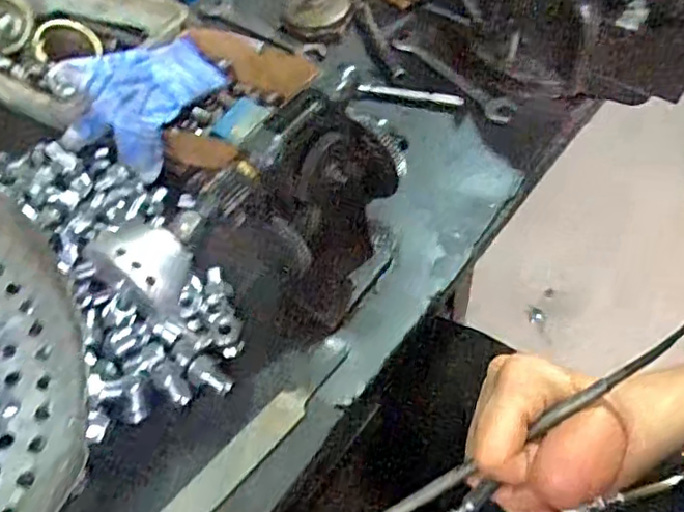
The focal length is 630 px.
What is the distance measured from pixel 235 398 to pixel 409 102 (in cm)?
34.4

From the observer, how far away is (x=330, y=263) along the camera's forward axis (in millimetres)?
505

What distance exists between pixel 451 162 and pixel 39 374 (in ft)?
1.267

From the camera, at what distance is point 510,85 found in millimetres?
634

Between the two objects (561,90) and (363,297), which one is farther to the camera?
(561,90)

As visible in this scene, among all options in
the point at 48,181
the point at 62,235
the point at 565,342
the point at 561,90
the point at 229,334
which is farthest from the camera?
the point at 565,342

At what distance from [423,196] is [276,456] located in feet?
0.848

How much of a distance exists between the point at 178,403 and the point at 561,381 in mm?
277

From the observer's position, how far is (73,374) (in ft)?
1.398

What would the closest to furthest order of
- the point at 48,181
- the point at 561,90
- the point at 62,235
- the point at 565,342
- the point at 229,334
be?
1. the point at 229,334
2. the point at 62,235
3. the point at 48,181
4. the point at 561,90
5. the point at 565,342

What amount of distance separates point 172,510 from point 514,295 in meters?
0.871

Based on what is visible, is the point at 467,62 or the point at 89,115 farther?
the point at 467,62

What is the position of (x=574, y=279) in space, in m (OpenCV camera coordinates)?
(0.449, 0.044, 1.196)

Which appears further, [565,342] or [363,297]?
[565,342]

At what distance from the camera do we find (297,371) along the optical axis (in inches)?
18.27

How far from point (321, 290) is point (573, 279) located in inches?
33.13

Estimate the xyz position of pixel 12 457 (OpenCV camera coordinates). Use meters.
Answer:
(-0.197, 0.120, 0.401)

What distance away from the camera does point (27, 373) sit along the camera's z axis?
1.413 feet

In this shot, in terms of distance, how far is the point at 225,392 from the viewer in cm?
46.0

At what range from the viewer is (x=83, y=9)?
0.688m

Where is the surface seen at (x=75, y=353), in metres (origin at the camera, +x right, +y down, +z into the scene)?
(-0.176, 0.064, 0.435)

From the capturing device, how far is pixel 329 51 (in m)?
0.691

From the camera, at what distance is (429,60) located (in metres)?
0.667
